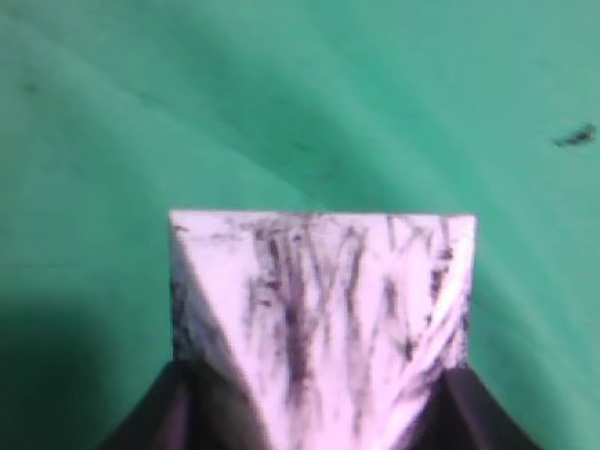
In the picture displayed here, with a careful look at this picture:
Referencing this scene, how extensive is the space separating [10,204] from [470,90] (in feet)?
0.634

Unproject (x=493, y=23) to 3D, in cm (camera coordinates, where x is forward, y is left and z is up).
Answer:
(27.3, -8.1, 8.4)

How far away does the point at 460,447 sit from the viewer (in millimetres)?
91

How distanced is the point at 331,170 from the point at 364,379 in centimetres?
17.9

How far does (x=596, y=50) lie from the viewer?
10.77 inches

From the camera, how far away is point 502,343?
271 mm

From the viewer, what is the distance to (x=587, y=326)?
0.272 meters

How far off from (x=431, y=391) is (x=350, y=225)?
2.9 cm

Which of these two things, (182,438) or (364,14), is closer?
(182,438)

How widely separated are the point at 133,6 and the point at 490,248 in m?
0.177

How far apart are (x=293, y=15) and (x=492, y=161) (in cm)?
10.2

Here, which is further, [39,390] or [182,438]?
[39,390]

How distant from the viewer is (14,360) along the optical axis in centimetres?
26.9

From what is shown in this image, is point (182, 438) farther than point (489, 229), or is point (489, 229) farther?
point (489, 229)

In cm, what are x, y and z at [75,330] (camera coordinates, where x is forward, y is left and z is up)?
(26.9, 9.0, -4.2)

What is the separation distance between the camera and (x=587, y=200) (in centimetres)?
27.3

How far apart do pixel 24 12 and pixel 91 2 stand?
27mm

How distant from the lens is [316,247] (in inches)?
4.06

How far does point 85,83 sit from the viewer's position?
0.269 m

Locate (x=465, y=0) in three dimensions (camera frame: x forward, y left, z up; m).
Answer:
(0.273, -0.069, 0.094)

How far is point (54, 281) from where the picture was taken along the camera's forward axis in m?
0.269
